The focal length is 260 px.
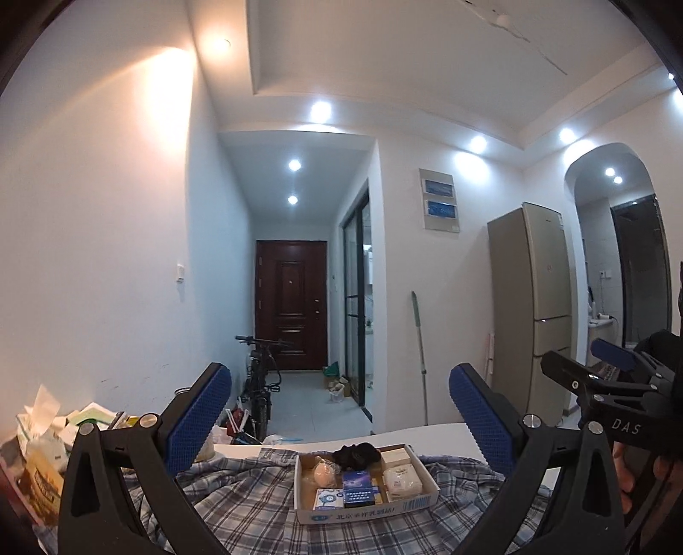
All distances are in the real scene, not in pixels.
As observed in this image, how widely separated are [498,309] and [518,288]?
27.9 cm

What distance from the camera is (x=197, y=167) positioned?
4.423 feet

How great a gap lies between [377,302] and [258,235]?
9.874 ft

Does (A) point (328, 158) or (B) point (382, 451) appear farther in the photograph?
(A) point (328, 158)

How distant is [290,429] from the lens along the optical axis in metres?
2.093

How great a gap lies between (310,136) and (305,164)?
0.524 meters

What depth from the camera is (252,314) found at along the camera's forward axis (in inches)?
155.96

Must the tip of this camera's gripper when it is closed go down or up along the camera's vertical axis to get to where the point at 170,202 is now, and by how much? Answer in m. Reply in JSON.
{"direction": "up", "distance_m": 0.464}

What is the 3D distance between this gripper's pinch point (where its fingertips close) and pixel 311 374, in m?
4.141

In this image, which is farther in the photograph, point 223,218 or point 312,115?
point 223,218

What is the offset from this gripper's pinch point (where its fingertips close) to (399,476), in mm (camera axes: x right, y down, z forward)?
(104, 297, 237)

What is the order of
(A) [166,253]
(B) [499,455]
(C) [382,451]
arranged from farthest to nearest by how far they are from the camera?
1. (A) [166,253]
2. (C) [382,451]
3. (B) [499,455]

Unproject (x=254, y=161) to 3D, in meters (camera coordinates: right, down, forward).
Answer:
(-0.829, -1.213, 2.212)

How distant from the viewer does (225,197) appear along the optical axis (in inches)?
83.26

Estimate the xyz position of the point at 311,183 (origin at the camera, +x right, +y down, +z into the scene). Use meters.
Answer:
(-0.334, -1.179, 2.779)

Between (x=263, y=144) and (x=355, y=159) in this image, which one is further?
(x=355, y=159)

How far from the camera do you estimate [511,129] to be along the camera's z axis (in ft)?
5.634

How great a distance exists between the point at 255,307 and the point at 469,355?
3.357 meters

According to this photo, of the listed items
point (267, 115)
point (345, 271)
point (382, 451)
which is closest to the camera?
point (382, 451)

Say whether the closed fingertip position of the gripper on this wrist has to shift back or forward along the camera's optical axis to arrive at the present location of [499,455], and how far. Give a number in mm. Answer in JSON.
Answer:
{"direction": "back", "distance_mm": 67}

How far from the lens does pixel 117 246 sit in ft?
2.161

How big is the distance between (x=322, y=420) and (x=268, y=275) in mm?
2636

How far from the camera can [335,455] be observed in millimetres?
462

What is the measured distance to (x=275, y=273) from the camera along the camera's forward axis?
425.3 centimetres

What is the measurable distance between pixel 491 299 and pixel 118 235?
92.27 inches

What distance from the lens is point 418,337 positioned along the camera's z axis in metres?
1.713

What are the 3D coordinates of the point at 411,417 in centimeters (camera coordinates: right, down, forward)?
(49.9, 91.2, 164.7)
